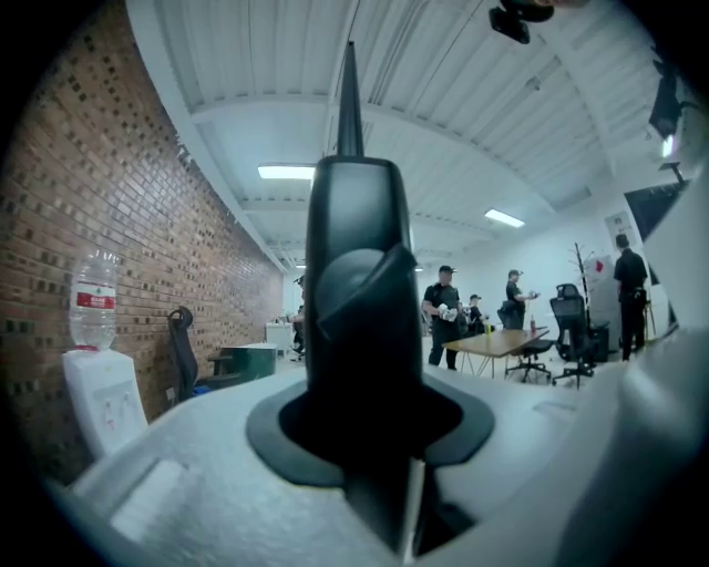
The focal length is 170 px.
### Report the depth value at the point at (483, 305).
The point at (483, 305) sits about 346.9 centimeters away.

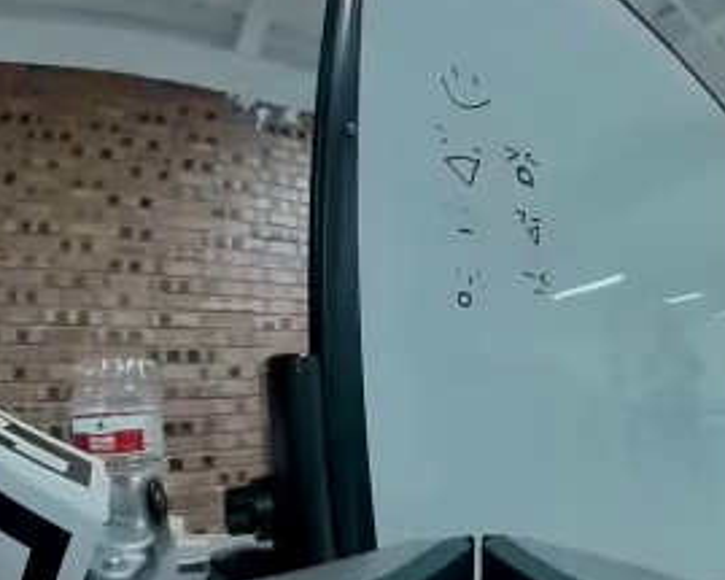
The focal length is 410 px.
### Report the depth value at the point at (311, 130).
The point at (311, 130) sits about 168.4 centimeters away.

